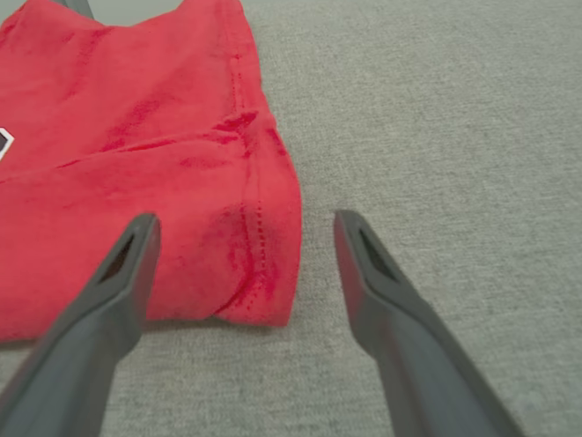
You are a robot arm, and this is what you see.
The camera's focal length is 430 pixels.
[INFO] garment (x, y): (19, 227)
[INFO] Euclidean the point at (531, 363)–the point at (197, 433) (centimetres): 9.9
